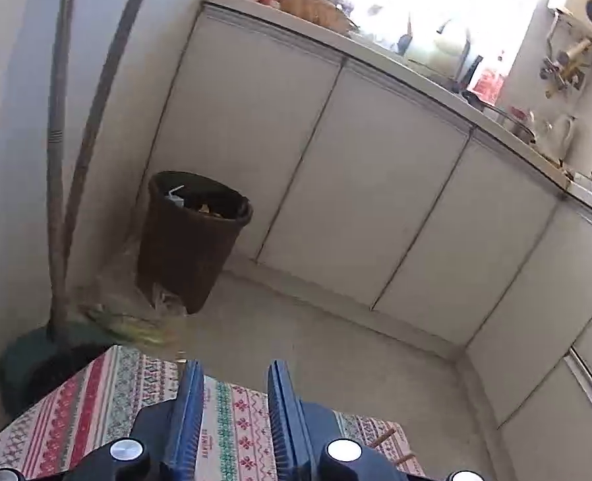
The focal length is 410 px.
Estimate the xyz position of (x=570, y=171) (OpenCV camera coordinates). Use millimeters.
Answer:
(1088, -287, 1318)

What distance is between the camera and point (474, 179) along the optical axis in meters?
1.112

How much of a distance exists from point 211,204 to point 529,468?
112.3 cm

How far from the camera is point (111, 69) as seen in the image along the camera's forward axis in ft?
1.431

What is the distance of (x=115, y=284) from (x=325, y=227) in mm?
604

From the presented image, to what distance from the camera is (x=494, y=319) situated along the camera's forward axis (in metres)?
1.262

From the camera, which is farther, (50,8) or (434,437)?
(434,437)

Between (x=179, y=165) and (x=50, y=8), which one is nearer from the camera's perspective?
(x=50, y=8)

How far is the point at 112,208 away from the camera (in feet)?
3.067

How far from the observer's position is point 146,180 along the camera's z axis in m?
1.113

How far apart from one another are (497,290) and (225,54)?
111.1cm

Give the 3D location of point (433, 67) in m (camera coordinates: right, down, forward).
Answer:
(0.533, -0.651, 1.380)

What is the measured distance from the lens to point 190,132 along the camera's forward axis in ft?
3.519

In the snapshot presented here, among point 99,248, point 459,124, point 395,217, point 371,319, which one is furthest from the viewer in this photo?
point 371,319

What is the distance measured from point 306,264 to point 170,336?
1.620 ft

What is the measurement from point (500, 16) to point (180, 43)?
1.405 m

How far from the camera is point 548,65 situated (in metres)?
1.417

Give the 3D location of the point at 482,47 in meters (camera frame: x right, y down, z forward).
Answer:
(0.830, -0.838, 1.495)

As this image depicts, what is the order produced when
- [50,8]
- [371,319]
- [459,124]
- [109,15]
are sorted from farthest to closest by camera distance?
[371,319] > [459,124] > [109,15] > [50,8]

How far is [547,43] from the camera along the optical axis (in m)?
1.392

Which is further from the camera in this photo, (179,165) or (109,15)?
(179,165)

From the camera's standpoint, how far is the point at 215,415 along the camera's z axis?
1.473 ft

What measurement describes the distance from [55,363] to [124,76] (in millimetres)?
558
